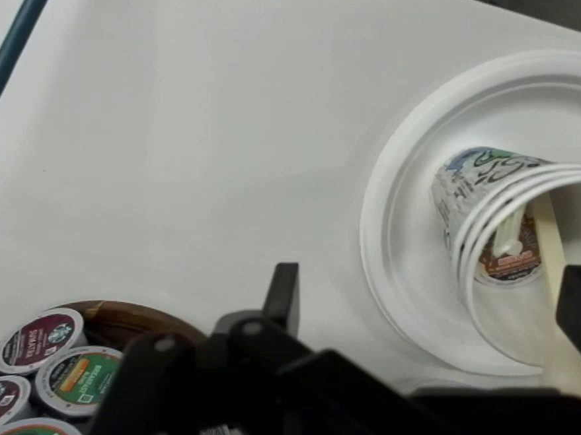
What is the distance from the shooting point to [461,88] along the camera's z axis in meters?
0.282

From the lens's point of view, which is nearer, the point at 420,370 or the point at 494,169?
the point at 494,169

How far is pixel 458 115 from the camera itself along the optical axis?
0.960ft

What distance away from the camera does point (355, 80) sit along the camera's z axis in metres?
0.300

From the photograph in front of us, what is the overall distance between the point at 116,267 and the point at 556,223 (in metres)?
0.277

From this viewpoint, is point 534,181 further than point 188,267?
No

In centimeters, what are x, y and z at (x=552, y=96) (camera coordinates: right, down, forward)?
(16.3, -7.6, 28.8)

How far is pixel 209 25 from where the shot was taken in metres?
0.296

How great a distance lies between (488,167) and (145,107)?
0.208m

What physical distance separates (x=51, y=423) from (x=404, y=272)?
0.220 metres

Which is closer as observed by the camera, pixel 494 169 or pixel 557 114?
pixel 494 169

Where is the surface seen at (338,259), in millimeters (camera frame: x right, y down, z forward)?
(33, 29, 336)

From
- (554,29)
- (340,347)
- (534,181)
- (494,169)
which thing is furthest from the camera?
(340,347)

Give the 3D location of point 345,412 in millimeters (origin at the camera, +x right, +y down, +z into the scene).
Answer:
(9, 33, 81)

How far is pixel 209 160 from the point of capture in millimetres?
320

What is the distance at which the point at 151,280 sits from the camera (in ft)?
1.137

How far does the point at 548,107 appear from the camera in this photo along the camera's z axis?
0.295 metres

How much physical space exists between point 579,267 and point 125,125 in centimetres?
26.9

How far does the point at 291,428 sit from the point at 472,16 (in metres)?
0.272

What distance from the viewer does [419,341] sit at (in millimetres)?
338

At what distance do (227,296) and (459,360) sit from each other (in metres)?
0.175

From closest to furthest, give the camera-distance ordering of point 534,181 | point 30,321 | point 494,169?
point 534,181
point 494,169
point 30,321

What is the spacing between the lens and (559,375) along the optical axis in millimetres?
195
